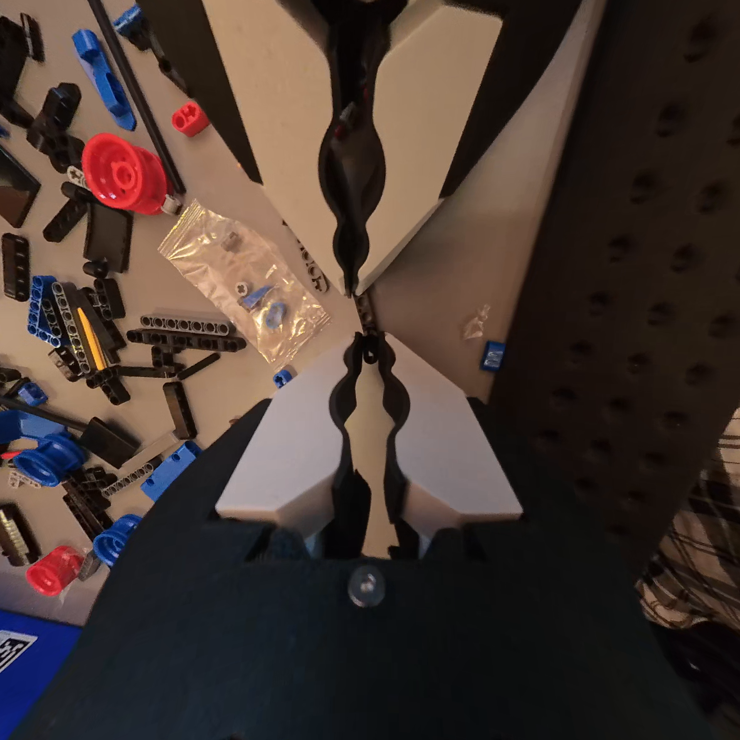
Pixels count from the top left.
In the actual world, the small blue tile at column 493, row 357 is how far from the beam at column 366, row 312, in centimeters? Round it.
about 7 cm

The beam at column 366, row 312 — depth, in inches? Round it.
about 6 in

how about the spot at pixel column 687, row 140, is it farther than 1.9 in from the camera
yes

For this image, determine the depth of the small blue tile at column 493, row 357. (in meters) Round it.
about 0.16 m

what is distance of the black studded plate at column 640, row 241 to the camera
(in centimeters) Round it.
about 12 cm

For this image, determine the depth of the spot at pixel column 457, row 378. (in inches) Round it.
about 7 in

